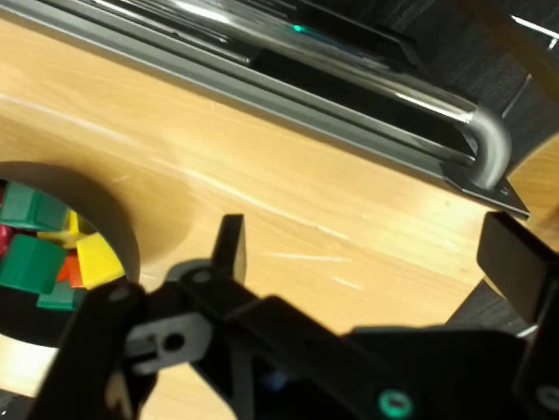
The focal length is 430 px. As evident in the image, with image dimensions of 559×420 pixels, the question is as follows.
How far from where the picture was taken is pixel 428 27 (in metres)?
0.948

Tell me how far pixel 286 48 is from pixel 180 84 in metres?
0.080

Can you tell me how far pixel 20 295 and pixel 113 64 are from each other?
0.756 feet

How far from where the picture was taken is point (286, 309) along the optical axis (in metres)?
0.092

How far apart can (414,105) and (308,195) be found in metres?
0.105

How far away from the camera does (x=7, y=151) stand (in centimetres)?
36.0

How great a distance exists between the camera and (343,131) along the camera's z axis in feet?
1.066

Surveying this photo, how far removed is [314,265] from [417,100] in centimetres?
16.3

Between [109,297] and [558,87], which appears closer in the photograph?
[109,297]

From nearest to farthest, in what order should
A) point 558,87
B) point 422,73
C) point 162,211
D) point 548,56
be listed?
point 422,73 → point 162,211 → point 558,87 → point 548,56

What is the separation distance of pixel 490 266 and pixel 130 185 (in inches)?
11.50

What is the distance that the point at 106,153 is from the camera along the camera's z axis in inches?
13.68

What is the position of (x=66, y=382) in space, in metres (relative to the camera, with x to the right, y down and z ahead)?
(-0.039, 0.031, 0.079)

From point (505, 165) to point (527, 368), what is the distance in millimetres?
294

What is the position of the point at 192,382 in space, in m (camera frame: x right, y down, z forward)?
(-0.100, 0.200, 0.500)

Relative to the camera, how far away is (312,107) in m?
0.335

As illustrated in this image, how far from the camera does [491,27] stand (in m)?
0.642

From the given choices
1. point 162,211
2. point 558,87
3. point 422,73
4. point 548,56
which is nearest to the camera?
point 422,73

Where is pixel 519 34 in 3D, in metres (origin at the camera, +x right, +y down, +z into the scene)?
(0.338, -0.247, 0.587)

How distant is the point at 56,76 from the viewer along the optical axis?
0.318m

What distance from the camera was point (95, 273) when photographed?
0.341m

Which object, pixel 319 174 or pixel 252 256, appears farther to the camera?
pixel 252 256

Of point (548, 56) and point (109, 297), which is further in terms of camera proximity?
point (548, 56)
